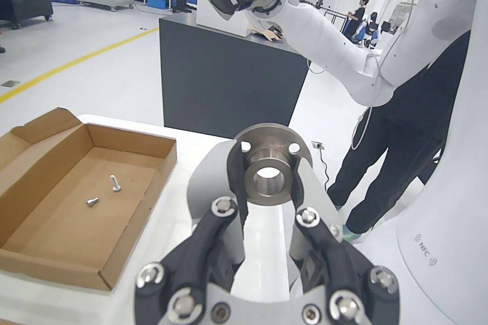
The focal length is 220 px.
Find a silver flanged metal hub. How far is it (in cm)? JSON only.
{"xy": [267, 186], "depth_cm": 14.1}
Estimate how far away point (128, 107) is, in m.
1.95
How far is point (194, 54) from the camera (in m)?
1.04
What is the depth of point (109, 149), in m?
0.52
